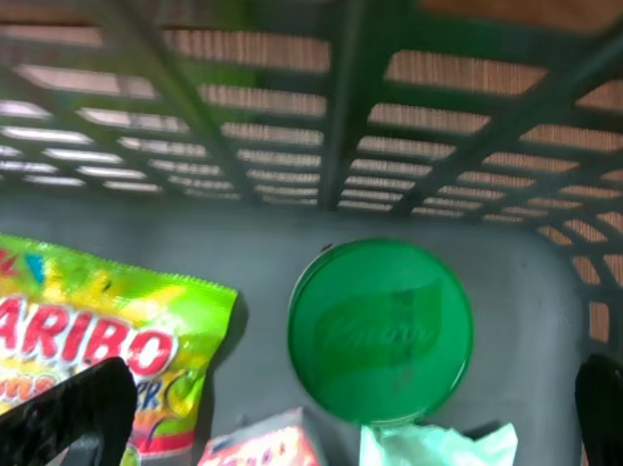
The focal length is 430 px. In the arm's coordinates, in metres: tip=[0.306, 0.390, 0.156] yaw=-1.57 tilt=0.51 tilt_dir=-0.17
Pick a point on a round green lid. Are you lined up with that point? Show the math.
Round green lid: pixel (379, 329)
Where the gripper would land: (341, 334)
Offset right in the image ≈ 0.013 m
Offset up in the image ≈ 0.002 m
Image right, in the arm's axes = (cos(yaw), sin(yaw)) = (cos(-1.57), sin(-1.57)) = (0.001, -1.000)
Image up, in the arm's axes = (-sin(yaw), cos(yaw)) = (1.000, 0.001)
Move = offset right * image right + offset up * image up = 0.013 * (0.001, -1.000) + 0.002 * (1.000, 0.001) = (0.002, -0.013) m
New position = tip + move = (0.306, 0.390) + (0.002, -0.013) = (0.308, 0.377) m
Distance to move = sqrt(0.002^2 + (-0.013)^2) = 0.013 m
Lined up (within 0.02 m)? 0.013 < 0.02, so yes
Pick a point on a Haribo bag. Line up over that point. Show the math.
Haribo bag: pixel (59, 340)
Where the gripper would land: (341, 334)
Offset right in the image ≈ -0.125 m
Offset up in the image ≈ -0.013 m
Image right, in the arm's axes = (cos(yaw), sin(yaw)) = (cos(-1.57), sin(-1.57)) = (0.001, -1.000)
Image up, in the arm's axes = (-sin(yaw), cos(yaw)) = (1.000, 0.001)
Move = offset right * image right + offset up * image up = -0.125 * (0.001, -1.000) + (-0.013) * (1.000, 0.001) = (-0.013, 0.125) m
New position = tip + move = (0.306, 0.390) + (-0.013, 0.125) = (0.293, 0.515) m
Distance to move = sqrt((-0.013)^2 + 0.125^2) = 0.126 m
Lined up already (within 0.02 m)? 0.126 >= 0.02, so no
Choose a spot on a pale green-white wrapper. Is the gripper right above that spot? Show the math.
Pale green-white wrapper: pixel (444, 445)
Where the gripper would land: (341, 334)
Offset right in the image ≈ 0.056 m
Offset up in the image ≈ -0.069 m
Image right, in the arm's axes = (cos(yaw), sin(yaw)) = (cos(-1.57), sin(-1.57)) = (0.001, -1.000)
Image up, in the arm's axes = (-sin(yaw), cos(yaw)) = (1.000, 0.001)
Move = offset right * image right + offset up * image up = 0.056 * (0.001, -1.000) + (-0.069) * (1.000, 0.001) = (-0.069, -0.056) m
New position = tip + move = (0.306, 0.390) + (-0.069, -0.056) = (0.237, 0.334) m
Distance to move = sqrt((-0.069)^2 + (-0.056)^2) = 0.089 m
Lined up (within 0.02 m)? 0.089 >= 0.02, so no
